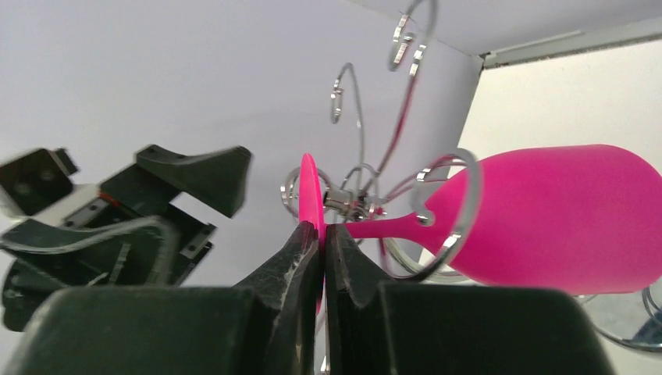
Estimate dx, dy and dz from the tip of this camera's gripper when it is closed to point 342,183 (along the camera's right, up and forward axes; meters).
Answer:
(0.029, 0.024, 0.493)

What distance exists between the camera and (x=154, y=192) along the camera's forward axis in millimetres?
278

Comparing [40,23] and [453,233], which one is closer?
[453,233]

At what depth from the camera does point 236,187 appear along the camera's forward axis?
0.839 ft

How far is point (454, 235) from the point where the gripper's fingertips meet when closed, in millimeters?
61

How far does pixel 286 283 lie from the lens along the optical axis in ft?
0.255

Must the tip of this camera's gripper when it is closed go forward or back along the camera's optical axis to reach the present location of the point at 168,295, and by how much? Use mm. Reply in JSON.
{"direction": "back", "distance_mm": 116}

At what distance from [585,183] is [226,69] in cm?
52.5

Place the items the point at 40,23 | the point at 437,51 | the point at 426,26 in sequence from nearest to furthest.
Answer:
the point at 40,23 → the point at 426,26 → the point at 437,51

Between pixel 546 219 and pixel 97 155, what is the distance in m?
0.592

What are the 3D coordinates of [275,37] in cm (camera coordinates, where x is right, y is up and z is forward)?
(-8.8, 25.1, 56.5)

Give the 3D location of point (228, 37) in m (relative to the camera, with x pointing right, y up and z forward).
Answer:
(-0.163, 0.241, 0.545)

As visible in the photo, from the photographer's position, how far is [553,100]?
0.463 m

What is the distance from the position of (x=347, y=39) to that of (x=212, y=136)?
11.46 inches

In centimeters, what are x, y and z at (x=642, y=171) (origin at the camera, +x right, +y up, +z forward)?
(14.9, 0.7, 15.8)

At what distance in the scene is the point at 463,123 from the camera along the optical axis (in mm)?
655

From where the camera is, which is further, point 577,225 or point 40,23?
point 40,23

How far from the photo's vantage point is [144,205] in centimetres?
26.8

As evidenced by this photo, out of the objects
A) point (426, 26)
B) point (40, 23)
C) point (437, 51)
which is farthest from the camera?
point (437, 51)

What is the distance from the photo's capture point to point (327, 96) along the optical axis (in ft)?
1.998

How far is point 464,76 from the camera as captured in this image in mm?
679

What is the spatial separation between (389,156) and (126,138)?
0.459 meters

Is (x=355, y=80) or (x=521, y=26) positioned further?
(x=355, y=80)

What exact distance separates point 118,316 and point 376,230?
140 mm

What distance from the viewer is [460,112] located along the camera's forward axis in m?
0.673

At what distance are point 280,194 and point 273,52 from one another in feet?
0.804

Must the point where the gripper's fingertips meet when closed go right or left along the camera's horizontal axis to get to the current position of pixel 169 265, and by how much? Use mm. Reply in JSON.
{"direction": "left", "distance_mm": 88}
